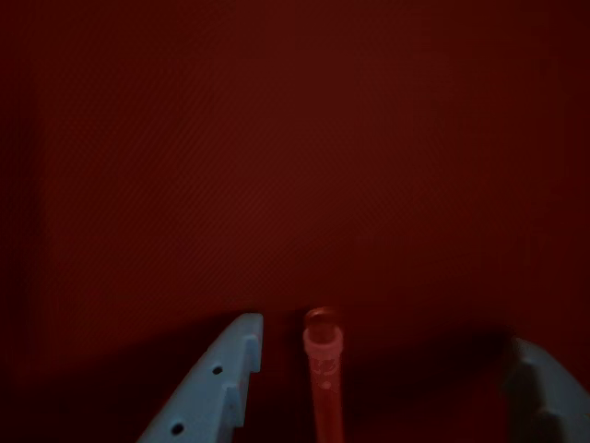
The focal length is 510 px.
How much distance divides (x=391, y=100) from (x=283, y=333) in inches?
2.49

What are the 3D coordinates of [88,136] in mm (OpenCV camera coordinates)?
(-56, -19, 102)

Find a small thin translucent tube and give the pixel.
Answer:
(324,369)

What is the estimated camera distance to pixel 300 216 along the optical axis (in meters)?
0.115

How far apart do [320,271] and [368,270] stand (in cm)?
1.2

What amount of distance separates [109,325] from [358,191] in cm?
7.2

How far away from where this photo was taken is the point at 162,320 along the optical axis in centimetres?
12.0

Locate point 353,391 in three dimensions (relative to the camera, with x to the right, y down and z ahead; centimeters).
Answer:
(0.6, 4.7, 13.0)

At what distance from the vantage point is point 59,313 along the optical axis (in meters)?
0.114

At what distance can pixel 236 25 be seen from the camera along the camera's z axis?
99 mm

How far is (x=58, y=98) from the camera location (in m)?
0.097

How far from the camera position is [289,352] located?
0.128 m

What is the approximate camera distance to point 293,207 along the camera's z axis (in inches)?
4.50

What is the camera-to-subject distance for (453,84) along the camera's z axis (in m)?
0.109
